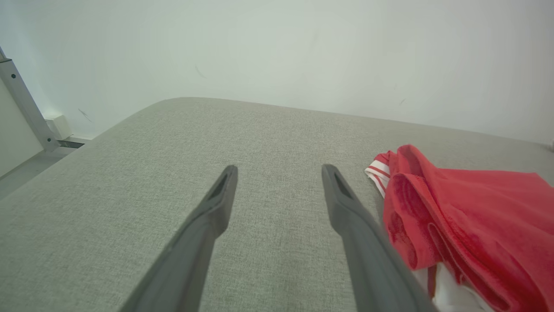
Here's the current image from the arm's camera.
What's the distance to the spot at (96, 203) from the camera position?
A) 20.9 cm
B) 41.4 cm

A

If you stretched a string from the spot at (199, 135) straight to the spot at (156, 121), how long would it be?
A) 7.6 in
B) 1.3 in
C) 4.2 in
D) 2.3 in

C

